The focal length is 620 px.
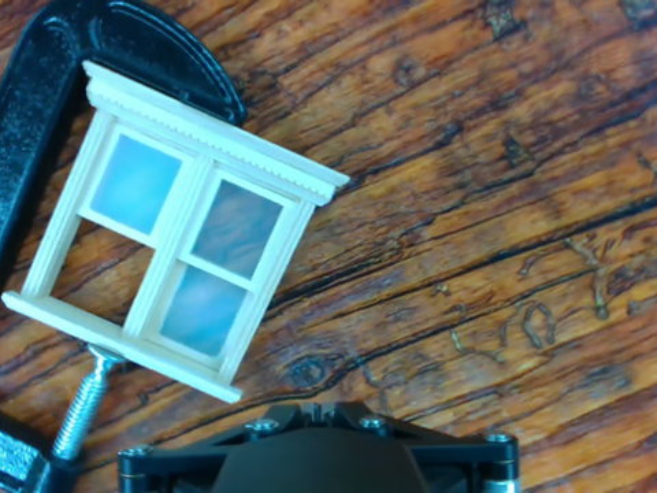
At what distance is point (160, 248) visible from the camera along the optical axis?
36.1cm

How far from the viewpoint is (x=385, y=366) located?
0.376m

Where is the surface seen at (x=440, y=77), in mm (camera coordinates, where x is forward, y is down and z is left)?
(363, -99, -65)

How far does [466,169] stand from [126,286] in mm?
217

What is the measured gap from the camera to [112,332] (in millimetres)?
366

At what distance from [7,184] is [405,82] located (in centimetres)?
24.2

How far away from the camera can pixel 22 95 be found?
362mm

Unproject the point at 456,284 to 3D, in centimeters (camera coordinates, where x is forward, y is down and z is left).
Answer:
(36.9, 2.2, -7.6)

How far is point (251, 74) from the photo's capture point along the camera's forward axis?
1.209 feet

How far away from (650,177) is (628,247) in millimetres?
42

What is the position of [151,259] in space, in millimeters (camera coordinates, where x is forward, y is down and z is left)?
(378, 8, 109)

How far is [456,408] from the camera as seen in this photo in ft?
1.231

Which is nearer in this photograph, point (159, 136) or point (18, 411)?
point (159, 136)

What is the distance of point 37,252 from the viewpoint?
1.184ft

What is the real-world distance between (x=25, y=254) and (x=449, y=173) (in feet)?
0.862

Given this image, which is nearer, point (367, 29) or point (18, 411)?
point (367, 29)

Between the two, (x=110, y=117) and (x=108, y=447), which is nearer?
(x=110, y=117)

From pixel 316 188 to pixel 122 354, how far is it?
149mm

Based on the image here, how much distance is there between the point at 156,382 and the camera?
15.03 inches

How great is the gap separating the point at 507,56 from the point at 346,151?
107 millimetres

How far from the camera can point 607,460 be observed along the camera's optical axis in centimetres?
37.3
